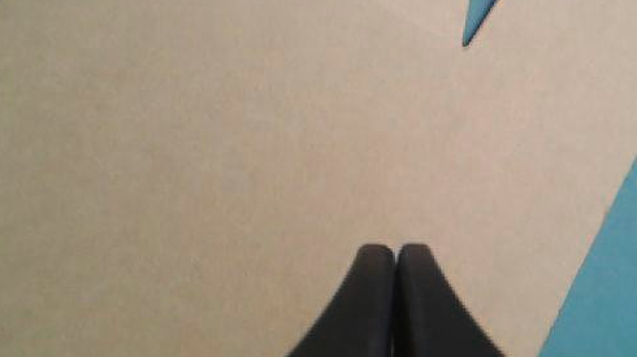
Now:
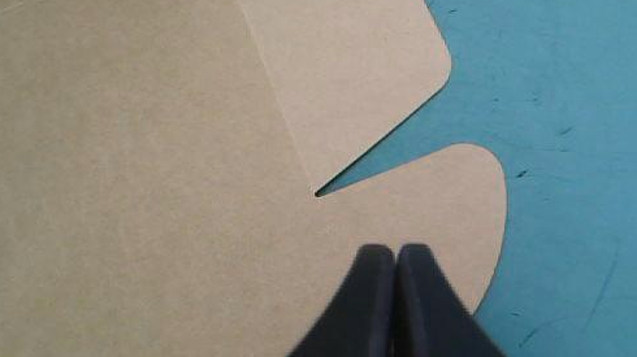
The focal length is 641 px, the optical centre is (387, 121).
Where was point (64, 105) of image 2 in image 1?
out of view
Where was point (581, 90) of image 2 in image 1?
out of view
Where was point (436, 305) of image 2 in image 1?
on the gripper
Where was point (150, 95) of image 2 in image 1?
out of view
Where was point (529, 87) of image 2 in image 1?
out of view
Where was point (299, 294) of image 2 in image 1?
out of view
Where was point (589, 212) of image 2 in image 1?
out of view
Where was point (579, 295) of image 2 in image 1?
out of view
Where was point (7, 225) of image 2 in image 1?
out of view
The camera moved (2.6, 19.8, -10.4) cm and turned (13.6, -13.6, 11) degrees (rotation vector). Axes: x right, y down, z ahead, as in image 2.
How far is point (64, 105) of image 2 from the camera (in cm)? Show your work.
In image 1: out of view, so can't triangulate
Depth ~ 34.5 cm
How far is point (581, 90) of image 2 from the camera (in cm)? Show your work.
In image 1: out of view, so can't triangulate
Depth ~ 33.9 cm
